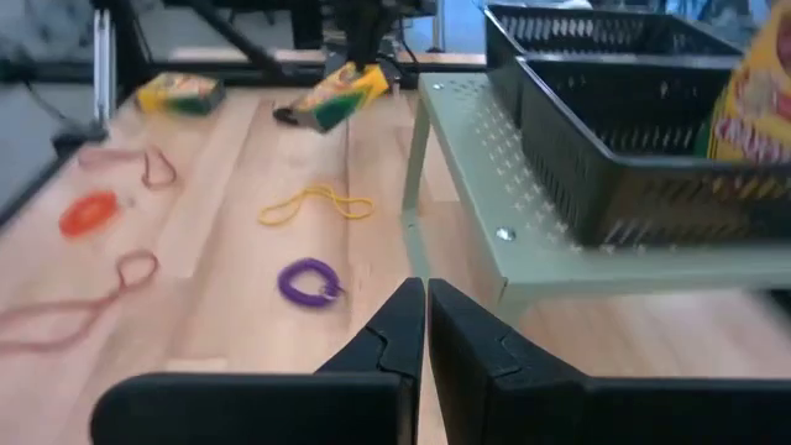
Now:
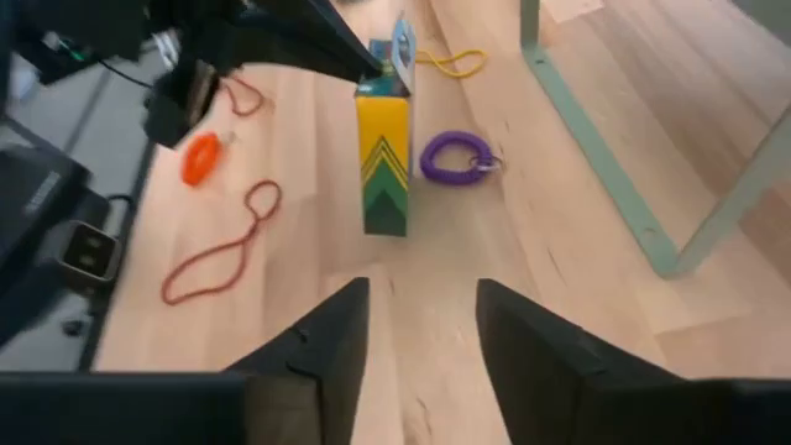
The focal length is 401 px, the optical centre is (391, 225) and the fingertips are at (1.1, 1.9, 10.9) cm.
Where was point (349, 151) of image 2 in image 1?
[235, 249]
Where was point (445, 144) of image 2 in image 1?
[304, 268]
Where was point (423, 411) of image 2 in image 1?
out of view
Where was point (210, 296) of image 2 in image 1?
[36, 352]
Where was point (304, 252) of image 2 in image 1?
[157, 331]
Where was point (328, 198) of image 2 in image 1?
[200, 286]
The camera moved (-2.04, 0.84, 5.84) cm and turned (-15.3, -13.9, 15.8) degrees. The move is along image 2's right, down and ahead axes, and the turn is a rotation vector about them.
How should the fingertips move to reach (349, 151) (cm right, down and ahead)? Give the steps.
Same point in image 1: (235, 249)
Lens distortion: small
Without the rotation = (235, 249) rotated by (15.3, 13.9, -15.8) degrees = (335, 170)
Shift in y = 170 − 151 = 19 px
Pixels from centre = 170 − 225 = -55 px
Depth = (focal length × move down − pixels from centre × move ahead) / shift = (401 × 0.84 − (-55) × 5.84) / 19 = (336.84 − (-321.2)) / 19 = 658.04 / 19 = 34.6 cm
Right of the camera = (x − centre x) × depth / focal length = (349 − 391) × 34.6 / 401 = -3.6 cm
Down from the camera = (y − centre y) × depth / focal length = (151 − 225) × 34.6 / 401 = -6.4 cm
Offset = (right, down, depth) − fingertips = (-3.6, -6.4, 34.6) − (1.1, 1.9, 10.9) = (-4.7, -8.3, 23.7) cm
Between the fingers? no
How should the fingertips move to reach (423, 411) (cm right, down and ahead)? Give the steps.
Same point in image 1: out of view, so can't triangulate
Estimated depth ≈ 21.9 cm
Right of the camera = (x − centre x) × depth / focal length = (423 − 391) × 21.9 / 401 = 1.7 cm
Down from the camera = (y − centre y) × depth / focal length = (411 − 225) × 21.9 / 401 = 10.2 cm
Offset = (right, down, depth) − fingertips = (1.7, 10.2, 21.9) − (1.1, 1.9, 10.9) = (0.6, 8.3, 11.0) cm
Between the fingers? no
